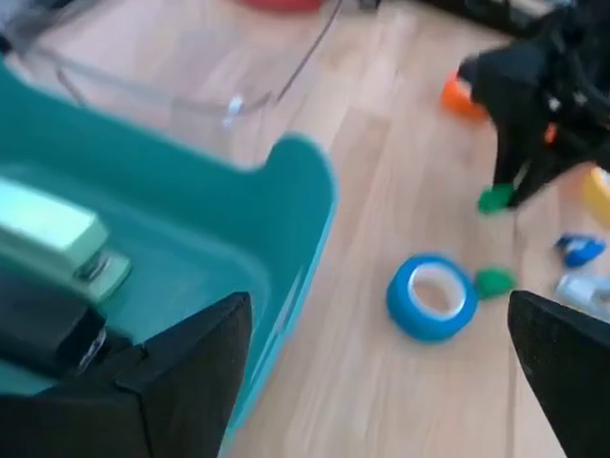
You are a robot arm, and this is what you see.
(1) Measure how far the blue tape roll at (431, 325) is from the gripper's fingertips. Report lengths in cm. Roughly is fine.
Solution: 18 cm.
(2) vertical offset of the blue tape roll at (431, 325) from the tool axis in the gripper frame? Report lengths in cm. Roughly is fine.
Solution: Down: 10 cm.
